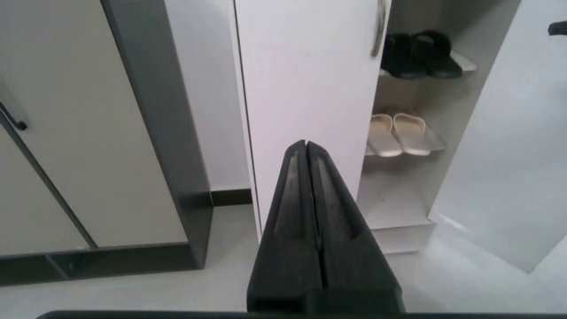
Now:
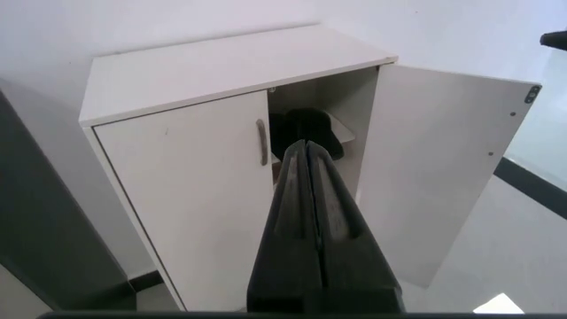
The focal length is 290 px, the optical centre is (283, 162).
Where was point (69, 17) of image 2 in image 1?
out of view
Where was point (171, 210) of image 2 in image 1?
[271, 91]
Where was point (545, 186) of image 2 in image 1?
out of view
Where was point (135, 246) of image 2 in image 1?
[222, 163]
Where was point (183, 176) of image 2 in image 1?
[292, 52]
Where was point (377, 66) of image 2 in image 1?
out of view
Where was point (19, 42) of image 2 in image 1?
out of view
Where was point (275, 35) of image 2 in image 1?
out of view
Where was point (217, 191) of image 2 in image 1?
[320, 83]
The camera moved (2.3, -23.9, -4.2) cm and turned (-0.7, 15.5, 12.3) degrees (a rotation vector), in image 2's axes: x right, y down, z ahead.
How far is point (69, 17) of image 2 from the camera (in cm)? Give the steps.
Match in image 1: out of view, so can't triangulate
Depth ~ 61.8 cm
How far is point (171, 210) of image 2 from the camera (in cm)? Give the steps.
Match in image 1: (271, 91)
Lens distortion: small
Without the rotation = (271, 91) rotated by (0.7, -15.5, -12.3) degrees = (173, 96)
Disparity in y = 96 - 210 = -114 px
Pixels from centre = 96 - 162 = -66 px
Depth = (focal length * move down - pixels from centre * move ahead) / disparity = (290 * (-23.9) - (-66) * (-4.2)) / (-114) = (-6931 - 277.2) / (-114) = -7208.2 / (-114) = 63.2 cm
